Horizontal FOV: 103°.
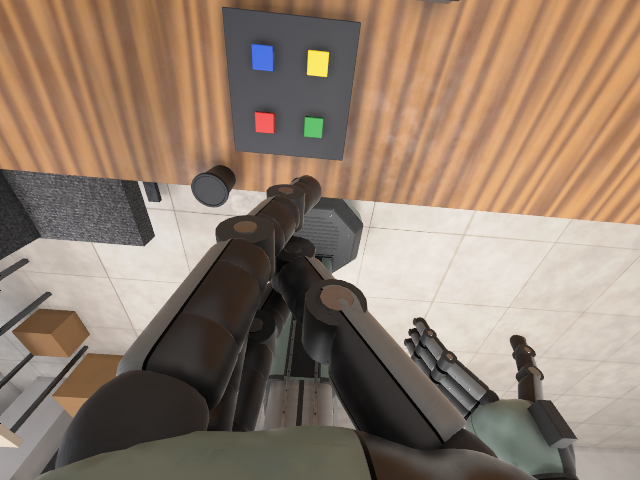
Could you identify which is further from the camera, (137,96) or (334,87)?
(137,96)

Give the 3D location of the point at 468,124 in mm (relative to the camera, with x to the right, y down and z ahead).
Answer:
(330, -257, 562)

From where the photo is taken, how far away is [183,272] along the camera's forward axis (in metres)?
1.804

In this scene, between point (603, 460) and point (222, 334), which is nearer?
point (222, 334)

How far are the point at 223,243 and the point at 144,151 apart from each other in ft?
2.290

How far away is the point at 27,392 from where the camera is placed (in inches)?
97.62

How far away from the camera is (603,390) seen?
2587 millimetres

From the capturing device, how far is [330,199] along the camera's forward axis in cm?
125.8

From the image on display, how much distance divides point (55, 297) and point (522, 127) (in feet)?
9.688

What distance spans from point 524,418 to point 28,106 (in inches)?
39.63

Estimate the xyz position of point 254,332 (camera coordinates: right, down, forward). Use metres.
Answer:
(-0.026, 0.036, 0.100)

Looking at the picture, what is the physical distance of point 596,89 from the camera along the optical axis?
0.522 metres

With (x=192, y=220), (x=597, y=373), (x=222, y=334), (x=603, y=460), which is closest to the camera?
(x=222, y=334)

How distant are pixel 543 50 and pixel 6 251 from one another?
1649 mm

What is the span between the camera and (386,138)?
1.906ft

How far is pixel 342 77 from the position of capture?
483 mm

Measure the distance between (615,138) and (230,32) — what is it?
848 mm

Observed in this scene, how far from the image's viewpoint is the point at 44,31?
1.591 ft

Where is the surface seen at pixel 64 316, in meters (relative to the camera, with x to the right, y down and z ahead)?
(-2.014, 0.603, 1.996)

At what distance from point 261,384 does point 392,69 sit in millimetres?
600

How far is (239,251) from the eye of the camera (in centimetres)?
6.7

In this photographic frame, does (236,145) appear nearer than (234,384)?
No

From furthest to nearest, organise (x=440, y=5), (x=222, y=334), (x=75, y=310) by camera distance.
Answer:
(x=75, y=310), (x=440, y=5), (x=222, y=334)
